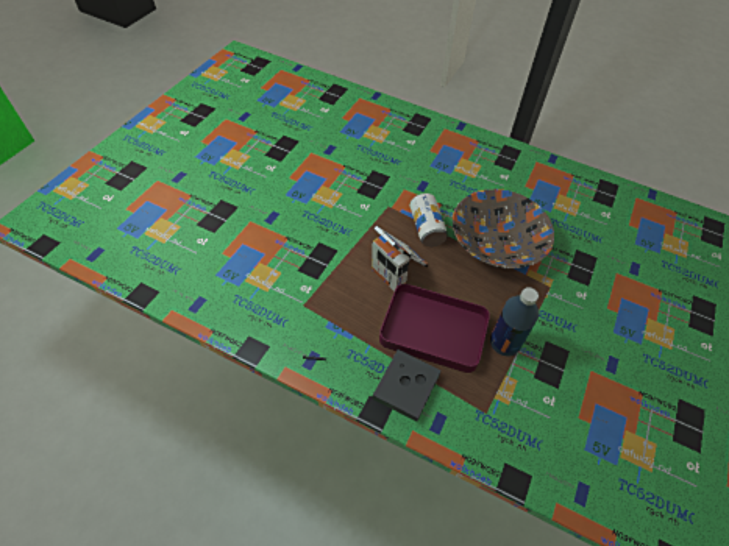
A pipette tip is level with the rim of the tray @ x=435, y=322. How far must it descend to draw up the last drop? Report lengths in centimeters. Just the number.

3.0

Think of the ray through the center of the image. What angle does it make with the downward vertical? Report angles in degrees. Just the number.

35

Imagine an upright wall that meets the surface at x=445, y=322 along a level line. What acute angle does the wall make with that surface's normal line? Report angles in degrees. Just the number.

0

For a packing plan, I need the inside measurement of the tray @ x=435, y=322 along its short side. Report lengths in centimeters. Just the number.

14.3

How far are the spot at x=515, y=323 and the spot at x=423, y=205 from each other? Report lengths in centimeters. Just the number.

39.4

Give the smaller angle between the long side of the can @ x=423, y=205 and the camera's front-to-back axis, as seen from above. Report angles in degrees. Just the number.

12

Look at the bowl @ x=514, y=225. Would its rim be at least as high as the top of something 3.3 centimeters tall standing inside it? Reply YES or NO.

YES

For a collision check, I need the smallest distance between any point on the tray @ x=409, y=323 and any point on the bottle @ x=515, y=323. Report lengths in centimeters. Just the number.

1.4

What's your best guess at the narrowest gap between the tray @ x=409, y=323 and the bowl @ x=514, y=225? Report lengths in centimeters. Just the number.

9.6

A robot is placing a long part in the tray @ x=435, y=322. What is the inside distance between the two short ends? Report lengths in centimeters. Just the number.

20.6

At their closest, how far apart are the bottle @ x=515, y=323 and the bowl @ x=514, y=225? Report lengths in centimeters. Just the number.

11.5

